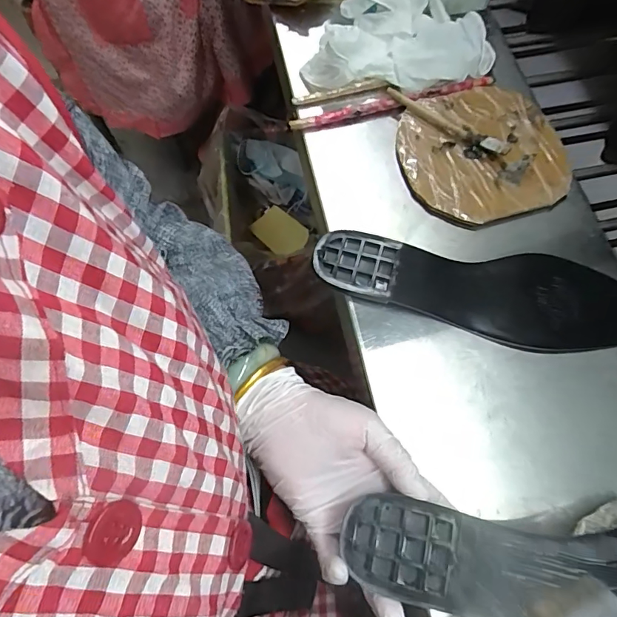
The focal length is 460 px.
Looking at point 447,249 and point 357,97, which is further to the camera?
point 357,97

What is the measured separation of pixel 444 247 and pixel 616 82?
64.9 cm

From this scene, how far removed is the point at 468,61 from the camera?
1.515ft

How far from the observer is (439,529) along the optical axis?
0.281 meters

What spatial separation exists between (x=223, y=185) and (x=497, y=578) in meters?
0.794

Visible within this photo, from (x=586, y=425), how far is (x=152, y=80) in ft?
3.298

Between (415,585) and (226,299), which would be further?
(226,299)

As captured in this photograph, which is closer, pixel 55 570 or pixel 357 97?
pixel 55 570

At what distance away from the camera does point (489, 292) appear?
1.254 feet

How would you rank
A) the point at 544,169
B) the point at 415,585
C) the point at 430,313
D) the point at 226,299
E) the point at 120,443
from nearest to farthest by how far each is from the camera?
the point at 120,443, the point at 415,585, the point at 226,299, the point at 430,313, the point at 544,169

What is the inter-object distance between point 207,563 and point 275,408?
0.104 metres

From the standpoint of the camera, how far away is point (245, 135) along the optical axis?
2.905ft

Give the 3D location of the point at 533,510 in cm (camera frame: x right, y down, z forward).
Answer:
(16.0, 14.4, 32.5)

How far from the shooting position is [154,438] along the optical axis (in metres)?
0.192

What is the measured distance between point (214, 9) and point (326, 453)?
2.860ft

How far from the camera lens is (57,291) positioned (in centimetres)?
17.6

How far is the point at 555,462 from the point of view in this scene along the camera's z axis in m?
0.342

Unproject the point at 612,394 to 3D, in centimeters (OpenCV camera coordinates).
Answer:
(24.0, 6.8, 36.1)

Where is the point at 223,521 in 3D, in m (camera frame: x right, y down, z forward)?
(-0.042, 0.105, 0.225)

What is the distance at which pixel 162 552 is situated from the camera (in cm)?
19.6

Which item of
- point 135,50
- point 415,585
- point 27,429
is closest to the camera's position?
point 27,429

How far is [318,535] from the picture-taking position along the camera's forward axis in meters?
0.296

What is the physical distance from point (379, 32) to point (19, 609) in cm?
54.1
